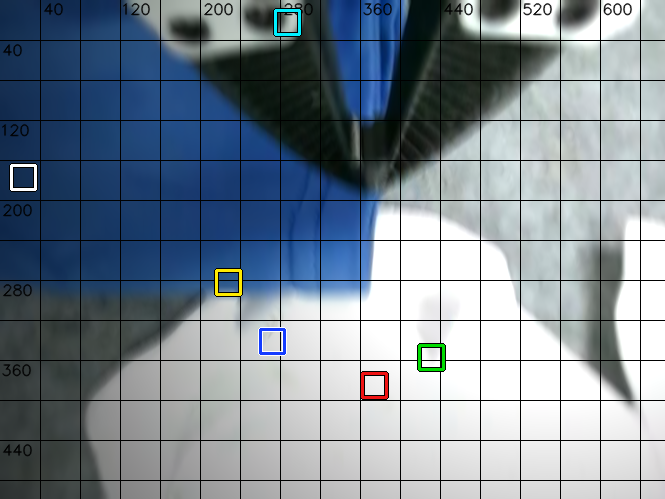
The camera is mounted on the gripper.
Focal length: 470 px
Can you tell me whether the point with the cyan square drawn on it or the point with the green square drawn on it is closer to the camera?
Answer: point with the cyan square drawn on it
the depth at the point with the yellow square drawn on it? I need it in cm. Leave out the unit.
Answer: 12.3
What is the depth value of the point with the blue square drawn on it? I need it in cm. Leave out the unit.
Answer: 13.1
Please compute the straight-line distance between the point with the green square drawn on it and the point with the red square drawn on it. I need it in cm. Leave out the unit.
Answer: 1.8
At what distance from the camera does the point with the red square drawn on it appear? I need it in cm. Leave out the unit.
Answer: 12.9
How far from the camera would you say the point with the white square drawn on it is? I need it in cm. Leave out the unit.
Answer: 14.0
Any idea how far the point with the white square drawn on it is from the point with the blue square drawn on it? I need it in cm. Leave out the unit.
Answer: 8.9
